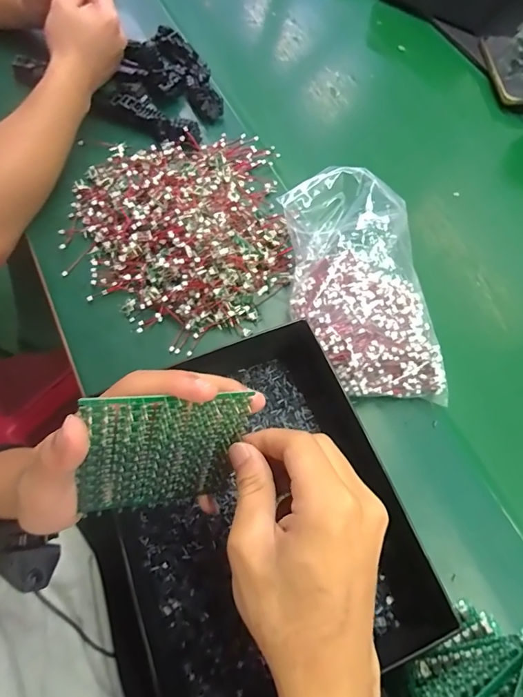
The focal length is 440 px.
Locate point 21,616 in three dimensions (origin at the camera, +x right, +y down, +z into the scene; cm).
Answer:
(-23.8, 26.6, 43.2)

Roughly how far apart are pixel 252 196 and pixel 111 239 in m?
0.165

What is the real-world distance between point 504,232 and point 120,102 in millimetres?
551

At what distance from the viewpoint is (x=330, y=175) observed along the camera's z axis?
0.423m

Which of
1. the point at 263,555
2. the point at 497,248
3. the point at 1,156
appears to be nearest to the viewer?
the point at 263,555

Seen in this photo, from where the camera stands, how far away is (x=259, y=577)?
191 mm

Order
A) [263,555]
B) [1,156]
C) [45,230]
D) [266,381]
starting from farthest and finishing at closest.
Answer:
[45,230] > [1,156] > [266,381] > [263,555]

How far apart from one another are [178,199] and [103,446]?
31.5 centimetres

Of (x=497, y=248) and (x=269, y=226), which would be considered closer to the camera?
(x=269, y=226)

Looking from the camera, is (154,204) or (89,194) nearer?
(154,204)

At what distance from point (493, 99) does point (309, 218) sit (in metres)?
0.436

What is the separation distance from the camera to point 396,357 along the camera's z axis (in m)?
0.397

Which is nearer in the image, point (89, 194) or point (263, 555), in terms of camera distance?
point (263, 555)

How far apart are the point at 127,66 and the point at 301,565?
638 mm

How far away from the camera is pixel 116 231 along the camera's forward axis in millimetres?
470

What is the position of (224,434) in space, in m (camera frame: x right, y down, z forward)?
(-0.021, 0.049, 0.246)

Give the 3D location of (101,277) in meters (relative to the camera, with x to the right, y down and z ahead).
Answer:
(-0.169, -0.075, 0.458)

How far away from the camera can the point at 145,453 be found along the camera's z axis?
0.234 meters

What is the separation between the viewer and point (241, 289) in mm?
448

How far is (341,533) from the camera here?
182 mm

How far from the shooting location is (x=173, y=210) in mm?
454

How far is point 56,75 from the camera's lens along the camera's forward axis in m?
0.476

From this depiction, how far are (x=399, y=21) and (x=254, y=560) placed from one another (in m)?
0.837
